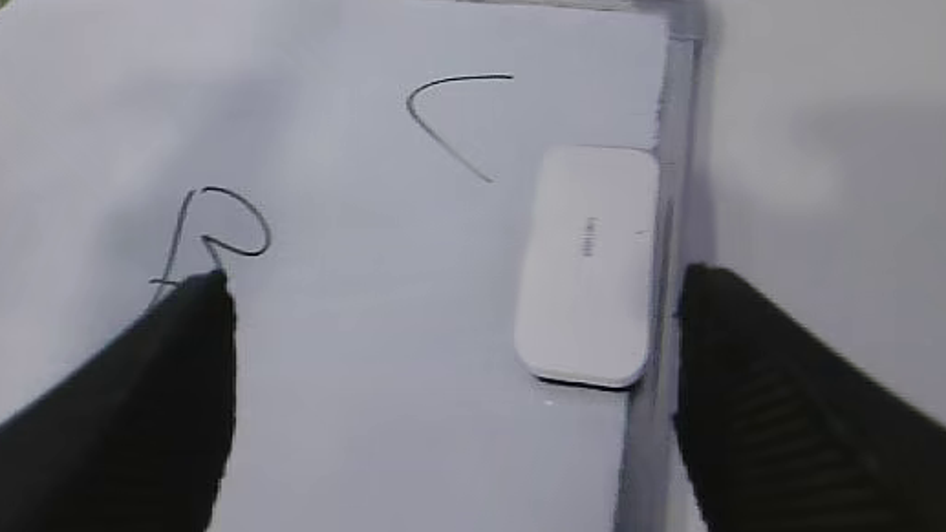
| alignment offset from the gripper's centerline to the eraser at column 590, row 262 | 7.1cm to the right, 15.9cm down |
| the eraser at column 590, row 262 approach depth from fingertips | 26.6cm |
